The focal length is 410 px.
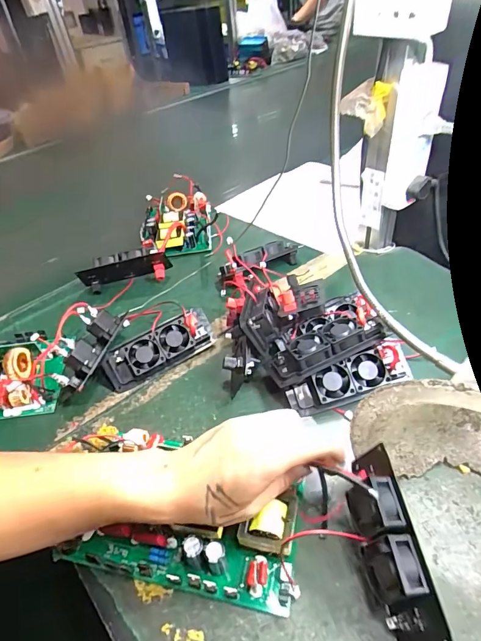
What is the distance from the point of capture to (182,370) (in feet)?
1.713

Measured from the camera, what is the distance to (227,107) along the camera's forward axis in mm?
1619

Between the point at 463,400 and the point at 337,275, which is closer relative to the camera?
the point at 463,400

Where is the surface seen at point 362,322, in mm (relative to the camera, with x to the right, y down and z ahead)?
(135, 2, 457)

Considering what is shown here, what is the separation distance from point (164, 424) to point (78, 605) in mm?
654

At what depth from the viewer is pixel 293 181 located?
91.4cm

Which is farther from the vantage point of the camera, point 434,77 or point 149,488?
point 434,77

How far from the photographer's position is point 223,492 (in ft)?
1.032

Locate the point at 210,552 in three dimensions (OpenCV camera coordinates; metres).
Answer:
(-0.024, 0.185, 0.331)

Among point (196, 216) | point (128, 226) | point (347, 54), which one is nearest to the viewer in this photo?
point (347, 54)

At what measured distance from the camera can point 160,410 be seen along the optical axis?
0.483 m

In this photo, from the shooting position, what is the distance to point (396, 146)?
552 millimetres

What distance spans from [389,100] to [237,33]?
1.844m

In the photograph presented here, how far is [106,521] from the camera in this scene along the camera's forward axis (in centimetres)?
31.8

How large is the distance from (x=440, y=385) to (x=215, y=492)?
18.0 centimetres

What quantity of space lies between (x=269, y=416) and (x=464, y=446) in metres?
0.201

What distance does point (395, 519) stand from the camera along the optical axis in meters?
0.314

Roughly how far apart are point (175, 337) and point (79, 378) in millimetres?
123

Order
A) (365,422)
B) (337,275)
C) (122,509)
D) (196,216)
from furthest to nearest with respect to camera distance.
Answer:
1. (196,216)
2. (337,275)
3. (365,422)
4. (122,509)

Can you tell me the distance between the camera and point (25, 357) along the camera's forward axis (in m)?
0.528

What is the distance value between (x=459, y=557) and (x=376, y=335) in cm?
21.3

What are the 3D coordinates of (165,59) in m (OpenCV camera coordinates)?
(-0.450, -1.558, 2.473)

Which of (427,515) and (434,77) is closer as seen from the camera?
(427,515)
